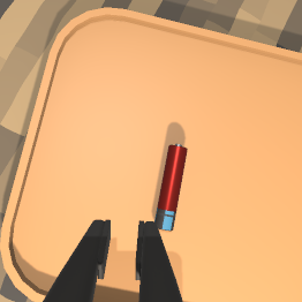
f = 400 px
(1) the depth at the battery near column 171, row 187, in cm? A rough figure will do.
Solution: It's about 21 centimetres away.
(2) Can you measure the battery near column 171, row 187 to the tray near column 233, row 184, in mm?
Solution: About 38 millimetres apart.
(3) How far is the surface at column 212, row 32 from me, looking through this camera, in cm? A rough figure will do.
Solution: About 22 centimetres from the camera.
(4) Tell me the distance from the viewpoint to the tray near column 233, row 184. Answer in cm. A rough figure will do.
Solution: 23 centimetres or so.
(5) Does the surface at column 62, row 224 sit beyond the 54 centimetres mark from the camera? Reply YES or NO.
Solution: NO
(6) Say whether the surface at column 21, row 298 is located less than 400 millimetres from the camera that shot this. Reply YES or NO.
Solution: YES
